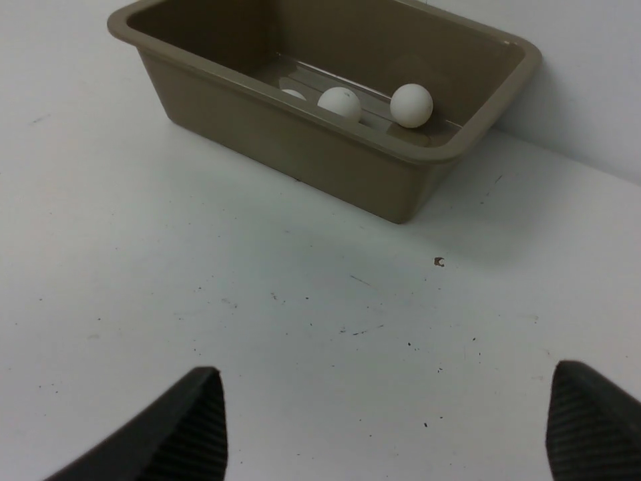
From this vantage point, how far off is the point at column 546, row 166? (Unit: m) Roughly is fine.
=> Close to 0.55 m.
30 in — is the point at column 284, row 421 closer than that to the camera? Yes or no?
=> yes
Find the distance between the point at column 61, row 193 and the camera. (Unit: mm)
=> Estimated at 470 mm.
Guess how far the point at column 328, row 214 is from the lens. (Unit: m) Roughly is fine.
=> It's 0.48 m away.
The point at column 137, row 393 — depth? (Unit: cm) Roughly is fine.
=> I'd say 35 cm.
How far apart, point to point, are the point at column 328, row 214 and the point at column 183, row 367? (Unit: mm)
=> Approximately 171 mm.
